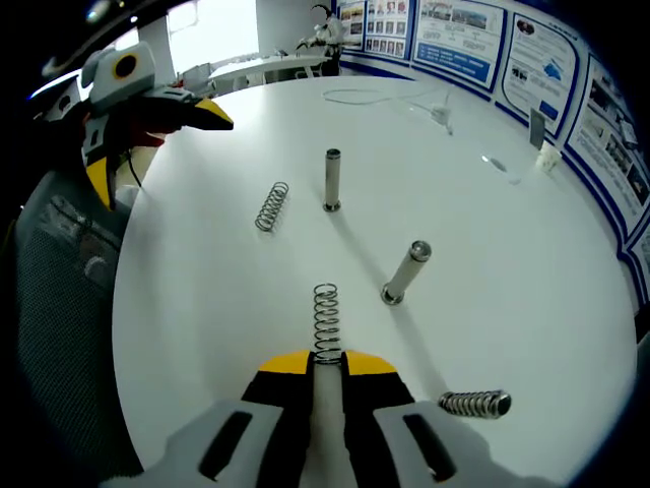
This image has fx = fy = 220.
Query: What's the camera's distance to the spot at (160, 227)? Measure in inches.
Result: Roughly 7.1 in.
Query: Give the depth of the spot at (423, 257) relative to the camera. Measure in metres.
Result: Roughly 0.096 m from the viewpoint.
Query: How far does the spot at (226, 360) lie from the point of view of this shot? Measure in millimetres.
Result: Estimated at 116 mm.
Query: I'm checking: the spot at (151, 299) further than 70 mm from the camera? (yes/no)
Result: Yes
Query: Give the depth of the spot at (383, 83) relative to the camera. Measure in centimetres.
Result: Roughly 56.9 cm from the viewpoint.
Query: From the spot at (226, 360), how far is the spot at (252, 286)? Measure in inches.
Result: Best guess: 2.3 in.
